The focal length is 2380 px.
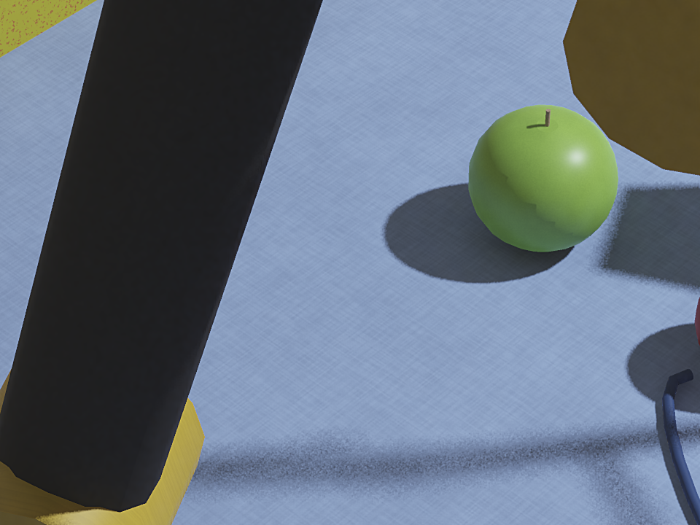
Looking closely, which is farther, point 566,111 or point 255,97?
point 566,111

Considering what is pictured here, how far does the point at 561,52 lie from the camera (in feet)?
4.660

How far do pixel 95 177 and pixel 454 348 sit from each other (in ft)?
1.581

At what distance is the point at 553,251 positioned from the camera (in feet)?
4.238

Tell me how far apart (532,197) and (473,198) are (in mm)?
41

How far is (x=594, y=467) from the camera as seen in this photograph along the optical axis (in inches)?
46.33

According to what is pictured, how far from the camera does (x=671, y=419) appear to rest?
1.192 m

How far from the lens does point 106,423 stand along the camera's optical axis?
859 mm

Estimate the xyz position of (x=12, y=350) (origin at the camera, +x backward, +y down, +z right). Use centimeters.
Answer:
(-123.5, 4.6, -17.5)

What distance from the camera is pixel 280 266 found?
128.2cm

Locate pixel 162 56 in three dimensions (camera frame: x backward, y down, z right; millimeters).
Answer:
(-733, -64, -58)

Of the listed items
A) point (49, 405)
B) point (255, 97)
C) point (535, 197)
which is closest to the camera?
point (255, 97)

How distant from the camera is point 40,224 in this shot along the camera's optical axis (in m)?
1.306

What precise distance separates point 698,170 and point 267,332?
54.9 cm

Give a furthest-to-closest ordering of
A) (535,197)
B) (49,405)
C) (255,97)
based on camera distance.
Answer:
(535,197)
(49,405)
(255,97)

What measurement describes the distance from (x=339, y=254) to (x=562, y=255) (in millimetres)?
121

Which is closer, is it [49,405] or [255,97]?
[255,97]

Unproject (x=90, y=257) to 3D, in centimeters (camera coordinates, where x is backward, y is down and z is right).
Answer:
(-80.4, -0.2, -8.8)

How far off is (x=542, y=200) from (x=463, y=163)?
0.368 feet

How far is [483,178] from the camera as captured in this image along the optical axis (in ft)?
4.126

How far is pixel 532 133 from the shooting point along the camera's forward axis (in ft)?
4.103

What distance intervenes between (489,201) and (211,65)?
539 mm
